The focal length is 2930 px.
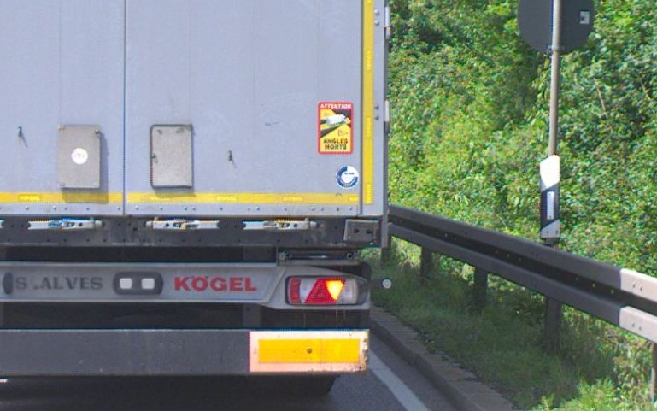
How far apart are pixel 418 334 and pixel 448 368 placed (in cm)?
273

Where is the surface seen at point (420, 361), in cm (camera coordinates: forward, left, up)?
(1947, -61, -103)

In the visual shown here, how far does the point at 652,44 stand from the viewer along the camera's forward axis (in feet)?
95.4

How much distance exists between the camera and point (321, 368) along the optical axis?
1413 cm

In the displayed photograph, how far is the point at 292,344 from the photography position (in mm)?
14169

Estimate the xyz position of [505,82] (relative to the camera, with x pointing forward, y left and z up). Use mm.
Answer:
(49592, -2985, 2072)

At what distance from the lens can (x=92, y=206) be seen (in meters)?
14.0

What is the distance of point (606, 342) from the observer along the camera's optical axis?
725 inches

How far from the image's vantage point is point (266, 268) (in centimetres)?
1604

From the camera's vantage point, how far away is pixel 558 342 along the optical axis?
18632 mm

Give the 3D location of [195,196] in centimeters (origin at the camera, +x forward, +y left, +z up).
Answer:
(1394, 63, 4)

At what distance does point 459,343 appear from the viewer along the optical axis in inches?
775

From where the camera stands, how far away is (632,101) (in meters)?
29.1
